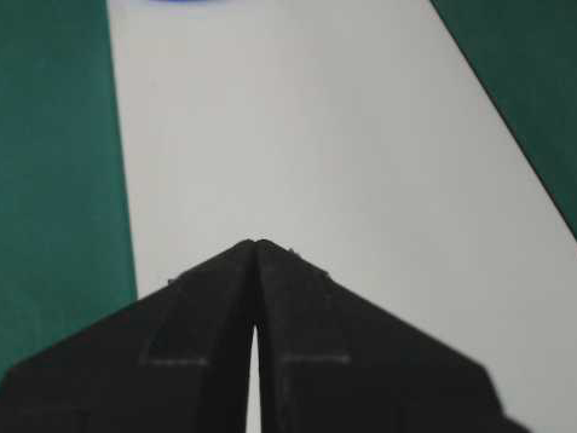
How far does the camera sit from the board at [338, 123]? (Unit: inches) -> ~17.7 inches
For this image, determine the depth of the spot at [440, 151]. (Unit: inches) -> ~17.1 inches
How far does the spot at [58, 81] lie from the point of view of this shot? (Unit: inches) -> ~18.7 inches
